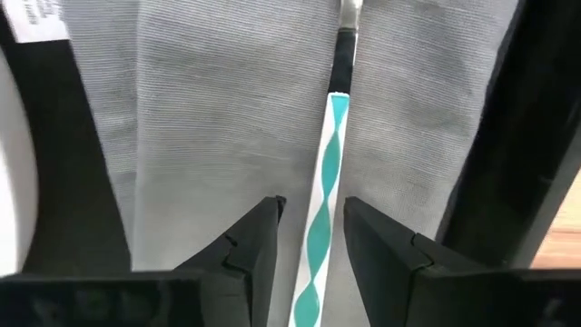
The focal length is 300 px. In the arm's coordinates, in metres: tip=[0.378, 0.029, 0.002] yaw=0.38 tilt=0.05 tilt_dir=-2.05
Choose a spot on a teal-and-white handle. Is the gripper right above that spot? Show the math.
Teal-and-white handle: at (329, 182)
Going straight down, the gripper lands at: (318, 214)
Gap right in the image ≈ 0.003 m
Gap up in the image ≈ 0.013 m
Image right, in the arm's axes = (cos(yaw), sin(yaw)) = (cos(0.38), sin(0.38)) = (0.929, 0.371)
Image up, in the arm's axes = (-sin(yaw), cos(yaw)) = (-0.371, 0.929)
Move = gap right × image right + gap up × image up = 0.003 × (0.929, 0.371) + 0.013 × (-0.371, 0.929) = (-0.002, 0.013) m
New position = tip + move = (0.378, 0.029) + (-0.002, 0.013) = (0.376, 0.042) m
Length of the move = √((-0.002)² + 0.013²) = 0.013 m
Lined up (within 0.02 m)? 0.013 < 0.02, so yes
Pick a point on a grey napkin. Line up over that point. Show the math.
Grey napkin: at (218, 136)
Going straight down, the gripper lands at: (318, 214)
Gap right in the image ≈ -0.035 m
Gap up in the image ≈ 0.029 m
Image right, in the arm's axes = (cos(yaw), sin(yaw)) = (cos(0.38), sin(0.38)) = (0.929, 0.371)
Image up, in the arm's axes = (-sin(yaw), cos(yaw)) = (-0.371, 0.929)
Move = gap right × image right + gap up × image up = -0.035 × (0.929, 0.371) + 0.029 × (-0.371, 0.929) = (-0.043, 0.014) m
New position = tip + move = (0.378, 0.029) + (-0.043, 0.014) = (0.335, 0.043) m
Length of the move = √((-0.043)² + 0.014²) = 0.045 m
Already lined up (within 0.02 m)? 0.045 ≥ 0.02, so no
